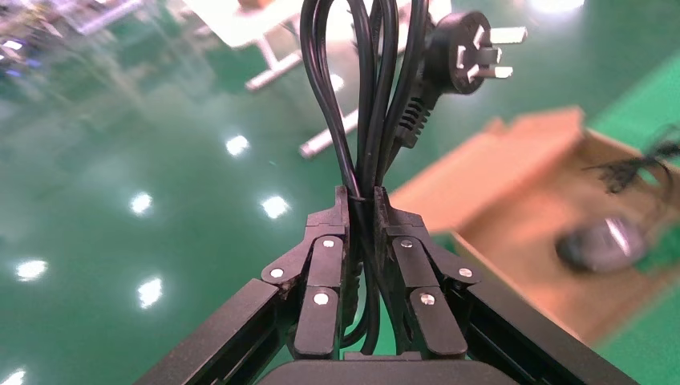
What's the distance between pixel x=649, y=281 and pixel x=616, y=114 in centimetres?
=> I'd say 26.3 centimeters.
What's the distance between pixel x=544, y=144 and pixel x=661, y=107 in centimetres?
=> I'd say 19.7 centimeters.
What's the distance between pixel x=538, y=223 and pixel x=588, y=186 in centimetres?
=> I'd say 8.7 centimeters.
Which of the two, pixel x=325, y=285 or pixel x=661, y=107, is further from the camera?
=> Pixel x=661, y=107 is further.
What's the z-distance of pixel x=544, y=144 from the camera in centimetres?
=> It's roughly 46.9 centimeters from the lens.
